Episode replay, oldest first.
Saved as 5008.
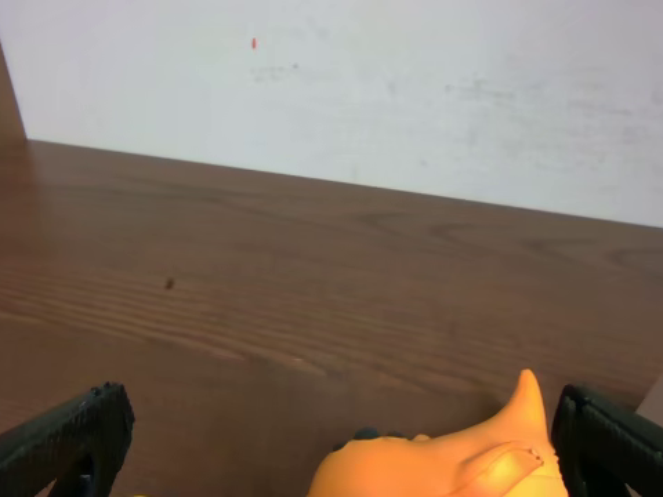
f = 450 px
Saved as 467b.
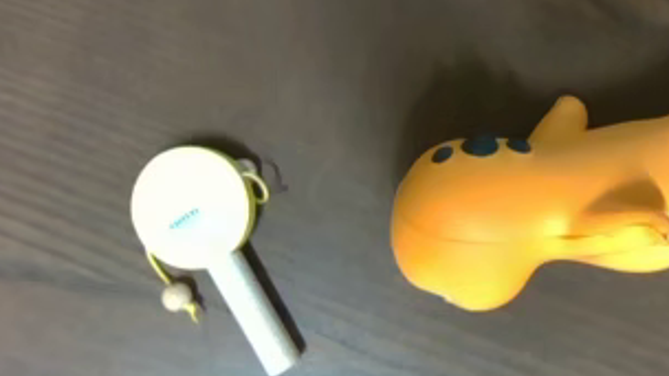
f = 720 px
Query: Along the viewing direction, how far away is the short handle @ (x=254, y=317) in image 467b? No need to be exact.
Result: 306 millimeters
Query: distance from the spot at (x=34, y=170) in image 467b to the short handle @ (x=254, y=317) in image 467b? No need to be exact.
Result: 113 millimeters
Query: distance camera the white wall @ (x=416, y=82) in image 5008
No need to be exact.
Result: 540 millimeters
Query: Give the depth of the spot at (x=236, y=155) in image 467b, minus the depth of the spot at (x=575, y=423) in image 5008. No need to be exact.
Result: 239 millimeters
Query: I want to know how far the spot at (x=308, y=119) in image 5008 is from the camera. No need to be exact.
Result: 584 millimeters
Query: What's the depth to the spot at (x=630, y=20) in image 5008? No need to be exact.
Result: 474 millimeters
